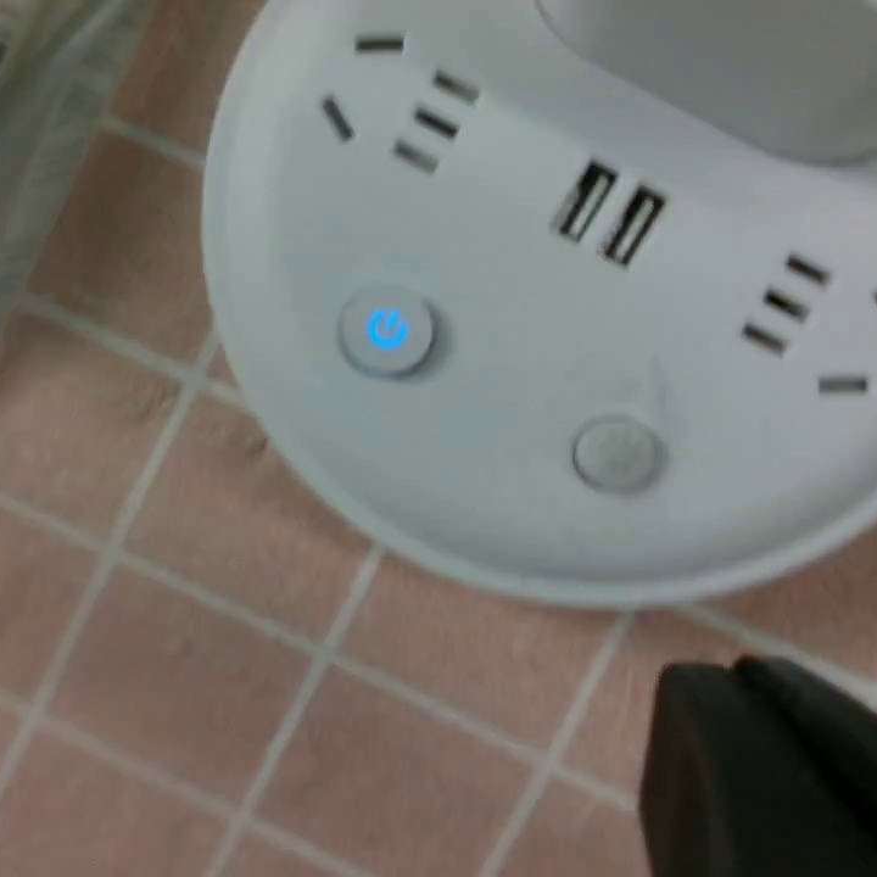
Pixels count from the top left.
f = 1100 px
Operator: In this picture, how far from the camera is the blue-lit power button near (x=386, y=318)?
Robot: About 18.6 centimetres
Operator: the blue-lit power button near (x=386, y=318), width
Robot: About 1.6 centimetres
